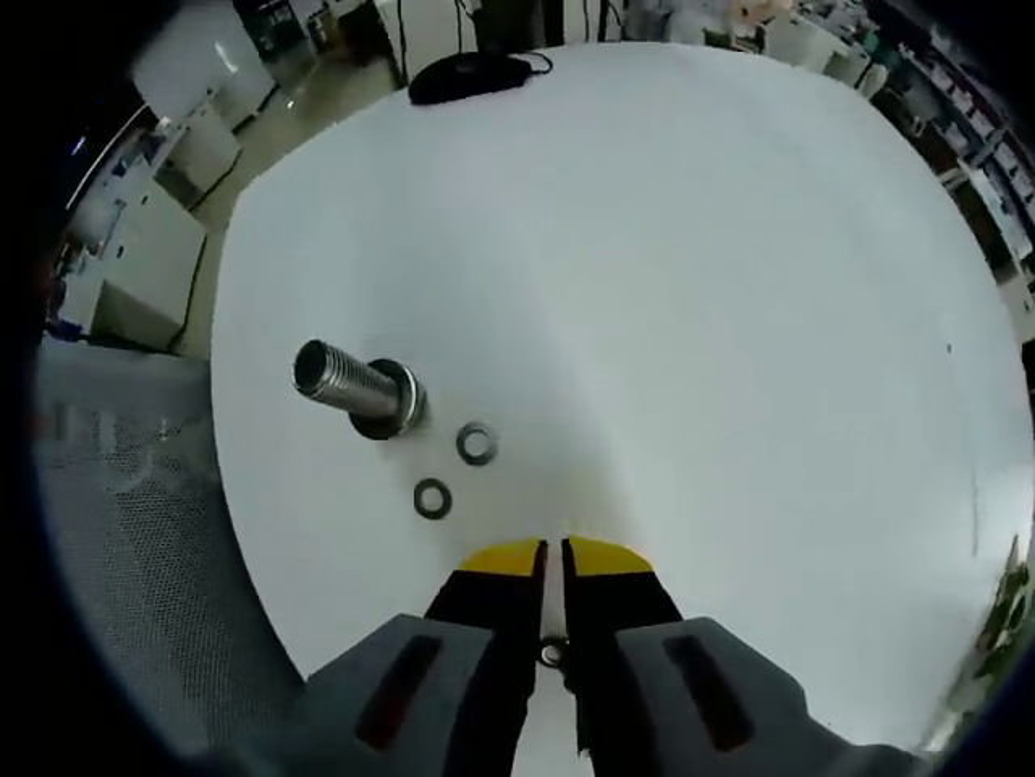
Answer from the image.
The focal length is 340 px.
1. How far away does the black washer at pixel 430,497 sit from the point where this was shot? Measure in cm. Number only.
14.3
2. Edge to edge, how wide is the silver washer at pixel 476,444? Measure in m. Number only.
0.018
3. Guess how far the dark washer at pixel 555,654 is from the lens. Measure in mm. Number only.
123
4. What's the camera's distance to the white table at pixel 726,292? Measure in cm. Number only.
16.1
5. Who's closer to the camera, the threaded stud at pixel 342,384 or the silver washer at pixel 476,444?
threaded stud
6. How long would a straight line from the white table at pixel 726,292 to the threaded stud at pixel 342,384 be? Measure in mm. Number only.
182
